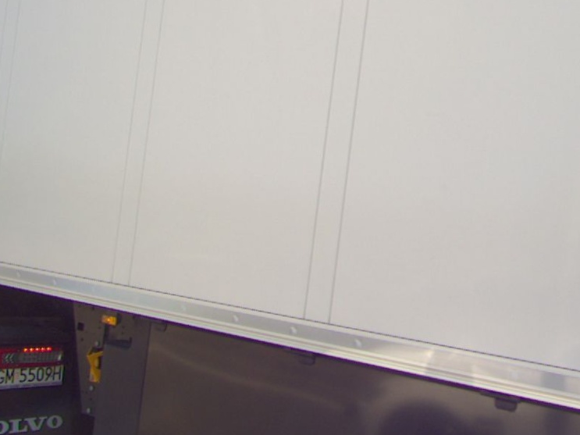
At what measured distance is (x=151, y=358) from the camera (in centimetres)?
428

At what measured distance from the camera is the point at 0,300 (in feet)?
19.6

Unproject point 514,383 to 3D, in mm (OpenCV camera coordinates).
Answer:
(698, 498, 2305)

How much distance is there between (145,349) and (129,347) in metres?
0.21

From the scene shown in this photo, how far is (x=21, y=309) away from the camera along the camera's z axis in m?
5.75

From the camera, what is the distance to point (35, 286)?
13.8 feet

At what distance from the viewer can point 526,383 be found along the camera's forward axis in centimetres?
227

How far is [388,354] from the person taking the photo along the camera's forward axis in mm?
2693

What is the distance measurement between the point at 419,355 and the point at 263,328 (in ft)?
2.47

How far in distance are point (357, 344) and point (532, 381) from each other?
0.74 meters

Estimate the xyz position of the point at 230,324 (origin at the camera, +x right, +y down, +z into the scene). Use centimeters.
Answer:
(-23, 42, 324)

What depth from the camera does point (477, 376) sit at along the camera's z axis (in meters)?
2.42

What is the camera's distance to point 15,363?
14.9ft

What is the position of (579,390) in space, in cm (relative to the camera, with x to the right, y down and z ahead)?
(85, 49, 213)

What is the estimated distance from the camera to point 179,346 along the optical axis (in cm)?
461
